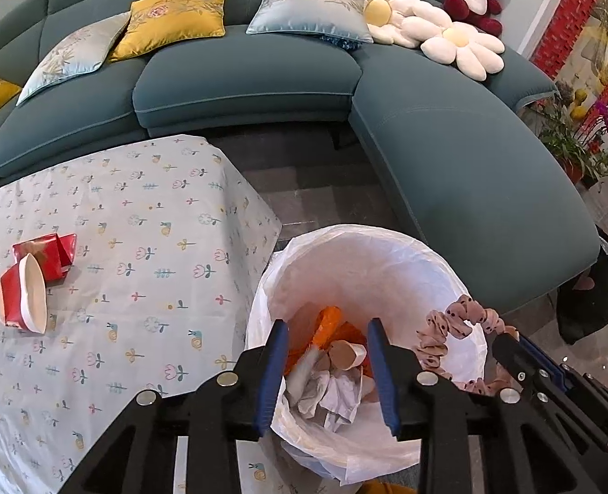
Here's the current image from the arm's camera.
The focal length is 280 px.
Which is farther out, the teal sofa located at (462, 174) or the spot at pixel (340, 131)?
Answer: The spot at pixel (340, 131)
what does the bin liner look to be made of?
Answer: thin plastic
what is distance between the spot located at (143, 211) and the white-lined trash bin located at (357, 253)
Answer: Approx. 10.8 inches
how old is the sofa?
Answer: can't tell from the photo
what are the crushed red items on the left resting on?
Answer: They're on a table covered with a white patterned tablecloth.
